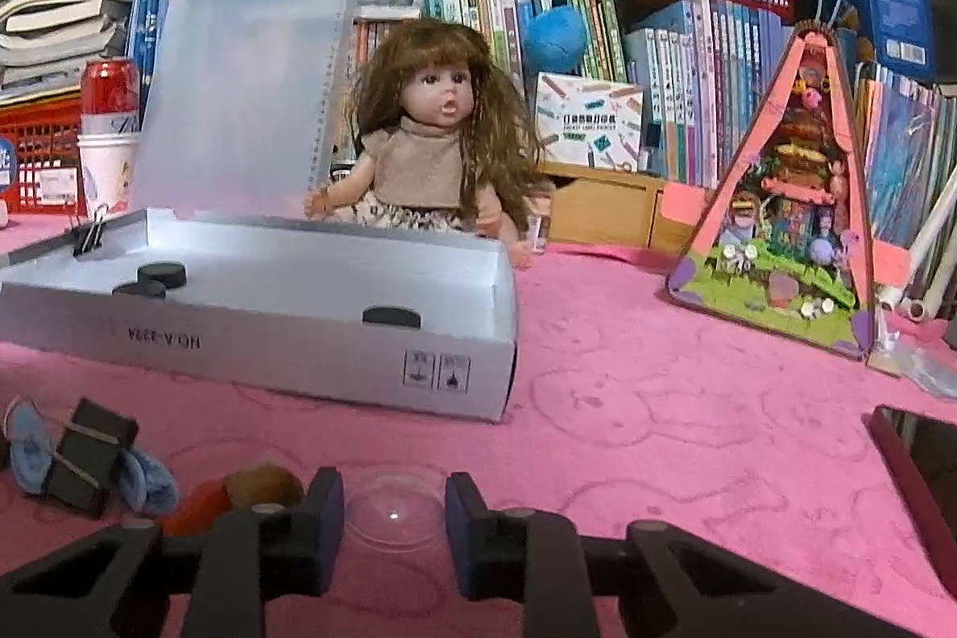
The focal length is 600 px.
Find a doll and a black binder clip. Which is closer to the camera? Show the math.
Doll: pixel (446, 129), depth ≈ 53.5 cm
Black binder clip: pixel (84, 471), depth ≈ 16.5 cm
Comparison: 16.5 < 53.5
Closer: black binder clip
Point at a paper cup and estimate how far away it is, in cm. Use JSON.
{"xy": [106, 155], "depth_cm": 57.0}
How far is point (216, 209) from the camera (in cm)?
58.3
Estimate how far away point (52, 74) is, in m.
0.587
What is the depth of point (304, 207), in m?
0.568
